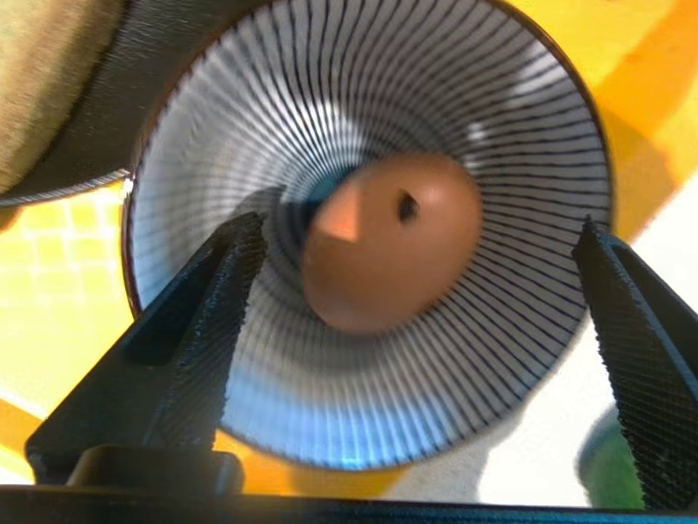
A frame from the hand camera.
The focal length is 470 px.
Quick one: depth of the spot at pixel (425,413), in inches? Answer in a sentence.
The spot at pixel (425,413) is at a depth of 5.0in.
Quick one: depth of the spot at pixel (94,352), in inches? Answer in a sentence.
The spot at pixel (94,352) is at a depth of 6.3in.
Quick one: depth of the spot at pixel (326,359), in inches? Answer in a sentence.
The spot at pixel (326,359) is at a depth of 5.4in.
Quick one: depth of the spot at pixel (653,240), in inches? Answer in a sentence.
The spot at pixel (653,240) is at a depth of 7.7in.
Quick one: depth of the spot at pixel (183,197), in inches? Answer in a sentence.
The spot at pixel (183,197) is at a depth of 4.5in.
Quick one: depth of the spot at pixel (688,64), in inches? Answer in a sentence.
The spot at pixel (688,64) is at a depth of 5.7in.
